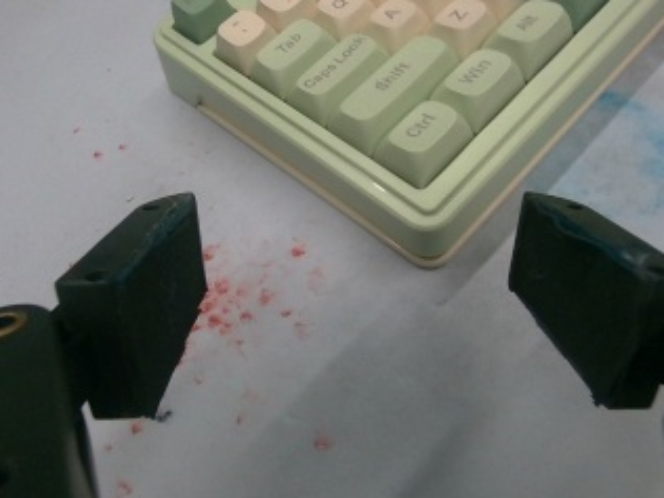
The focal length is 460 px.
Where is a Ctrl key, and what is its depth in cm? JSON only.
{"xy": [431, 135], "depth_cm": 11.9}
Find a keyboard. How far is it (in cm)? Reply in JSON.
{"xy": [406, 99], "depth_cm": 12.9}
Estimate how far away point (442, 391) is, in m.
0.12
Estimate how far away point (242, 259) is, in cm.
15.1
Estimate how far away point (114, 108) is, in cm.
20.7
